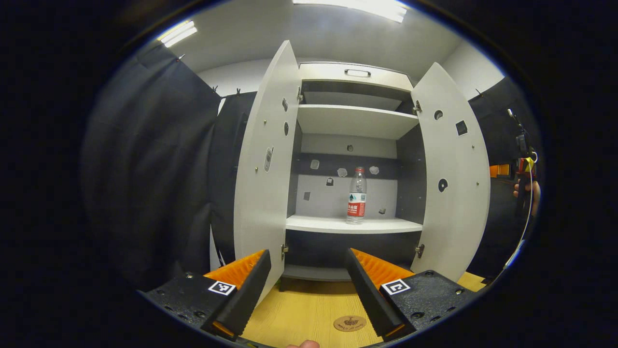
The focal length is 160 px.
which nearer the point at column 318, row 259 vs the point at column 315, row 189 - The point at column 318, row 259.
viewer distance to the point at column 412, row 80 - 43.9 cm.
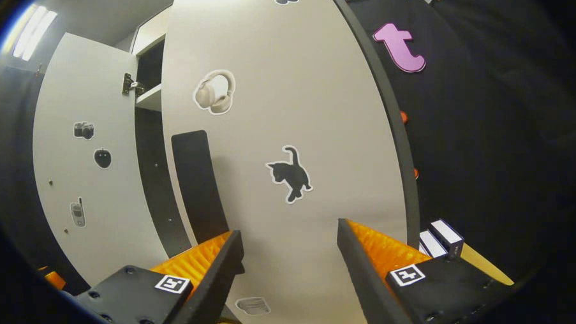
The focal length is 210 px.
viewer distance to the point at column 349, row 140 - 23.0 cm.
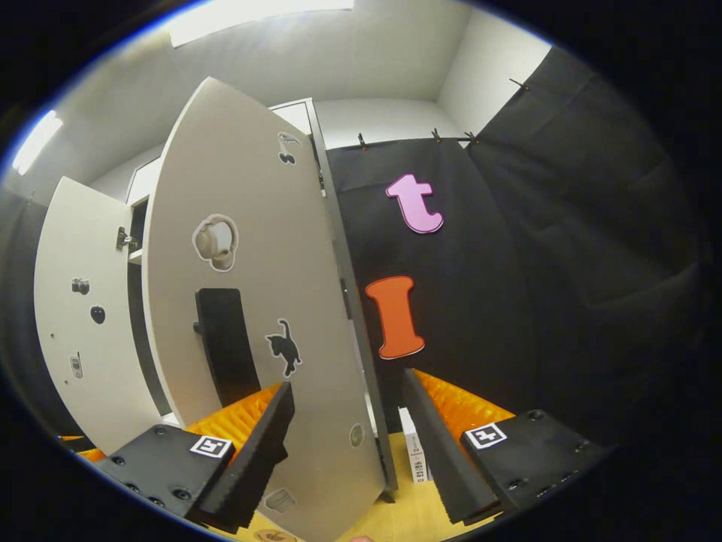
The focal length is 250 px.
viewer distance to the point at column 347, row 155 - 97.8 cm.
